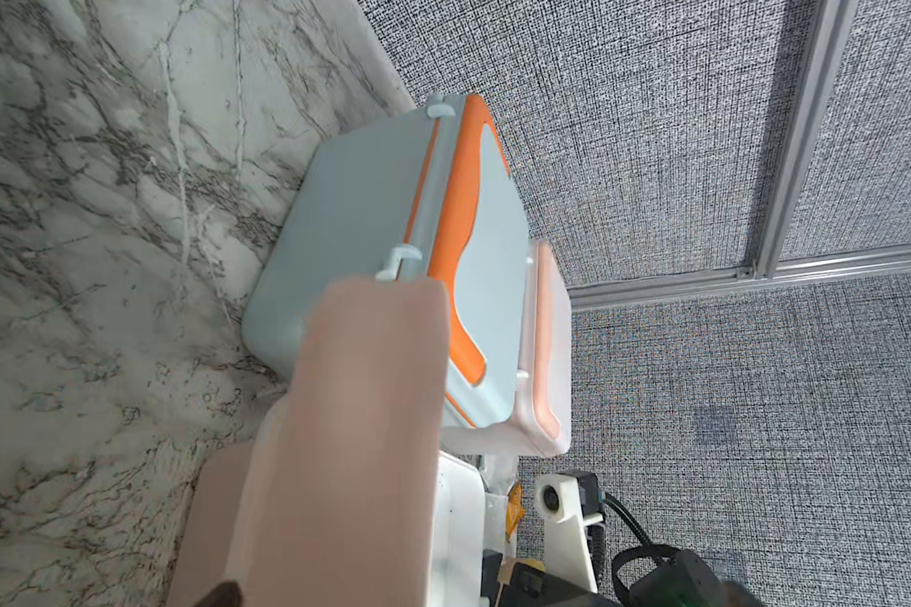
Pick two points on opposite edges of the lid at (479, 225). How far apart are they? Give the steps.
Real span ≈ 22.4 cm
Edge pixels: (465, 421), (488, 110)
Span in pixels = √((488 - 465)² + (421 - 110)²) = 312 px
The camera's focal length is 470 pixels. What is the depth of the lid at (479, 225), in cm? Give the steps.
Depth = focal length × real span / span in pixels = 470 × 22.4 / 312 = 33.7 cm
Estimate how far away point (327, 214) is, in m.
0.336
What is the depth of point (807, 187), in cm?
71.3
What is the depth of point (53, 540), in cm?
21.2
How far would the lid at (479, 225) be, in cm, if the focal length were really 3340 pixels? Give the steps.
Depth = focal length × real span / span in pixels = 3340 × 22.4 / 312 = 239.8 cm
